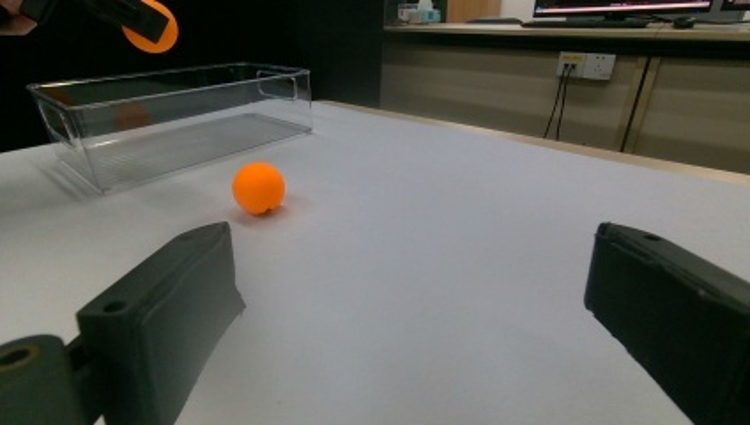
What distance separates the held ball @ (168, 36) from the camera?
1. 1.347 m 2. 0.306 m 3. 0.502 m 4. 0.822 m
2
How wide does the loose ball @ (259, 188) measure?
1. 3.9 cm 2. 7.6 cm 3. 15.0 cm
1
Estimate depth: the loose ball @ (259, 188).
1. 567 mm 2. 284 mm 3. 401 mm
2
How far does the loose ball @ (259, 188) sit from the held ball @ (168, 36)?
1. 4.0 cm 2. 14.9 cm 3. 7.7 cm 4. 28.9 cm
2
